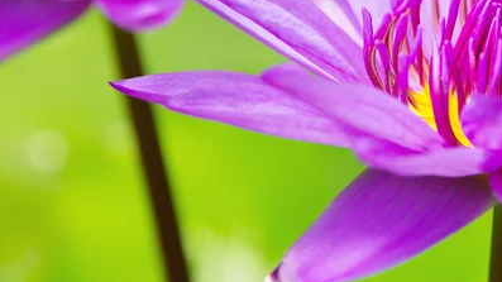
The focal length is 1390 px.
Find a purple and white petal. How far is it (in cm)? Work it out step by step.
Pixel: (238, 104)
Opposite edges: (111, 84), (349, 132)
Apparent span = sqrt((349 - 111)**2 + (132 - 84)**2) = 243 px
Actual span ~ 3.8 cm
Distance = focal length * actual span / apparent span = 1390 * 3.8 / 243 = 21.7 cm
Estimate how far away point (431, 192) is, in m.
0.222
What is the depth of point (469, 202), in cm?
21.9
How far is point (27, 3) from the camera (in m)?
0.298
